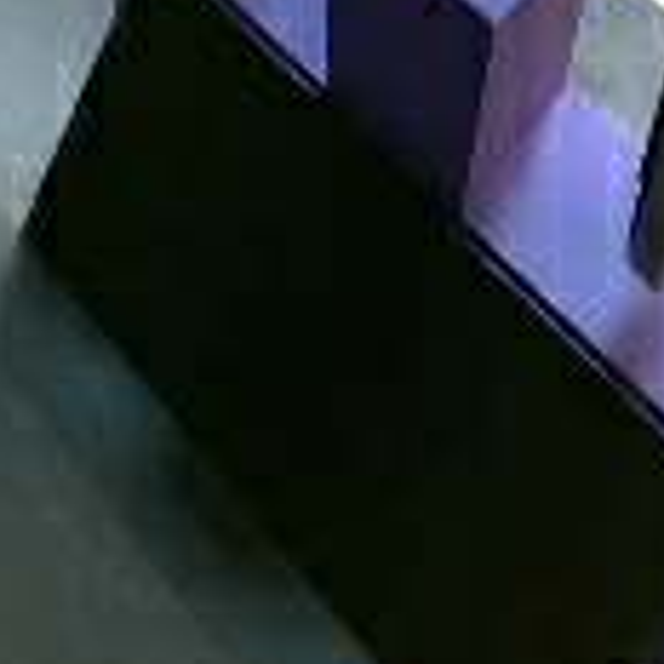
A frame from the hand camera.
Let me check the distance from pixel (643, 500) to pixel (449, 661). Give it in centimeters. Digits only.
3.5
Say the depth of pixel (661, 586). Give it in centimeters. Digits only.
12.7
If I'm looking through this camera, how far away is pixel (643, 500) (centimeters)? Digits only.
12.8
